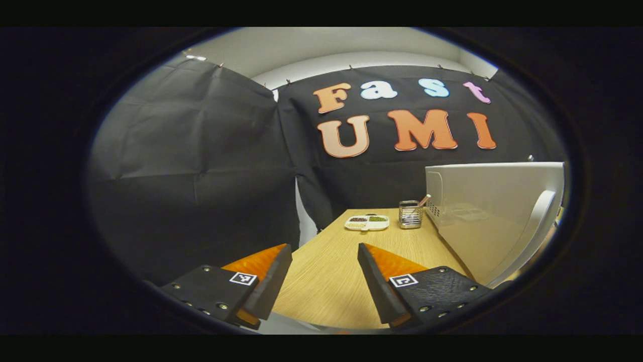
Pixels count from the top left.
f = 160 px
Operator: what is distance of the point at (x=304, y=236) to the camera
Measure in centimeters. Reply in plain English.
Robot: The point at (x=304, y=236) is at a depth of 123.0 cm.
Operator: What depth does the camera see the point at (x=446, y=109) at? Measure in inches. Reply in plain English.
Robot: Relative to the camera, the point at (x=446, y=109) sits at a depth of 26.5 in.
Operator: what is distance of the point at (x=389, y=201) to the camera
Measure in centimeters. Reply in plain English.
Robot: From the viewpoint of this photo, the point at (x=389, y=201) is 94.0 cm away.
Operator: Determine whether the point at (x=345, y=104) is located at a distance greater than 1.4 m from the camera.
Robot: No.
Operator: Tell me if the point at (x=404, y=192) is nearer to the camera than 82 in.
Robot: Yes.
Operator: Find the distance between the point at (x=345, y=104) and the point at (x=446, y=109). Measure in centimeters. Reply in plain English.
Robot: The vector from the point at (x=345, y=104) to the point at (x=446, y=109) has a length of 70.1 cm.
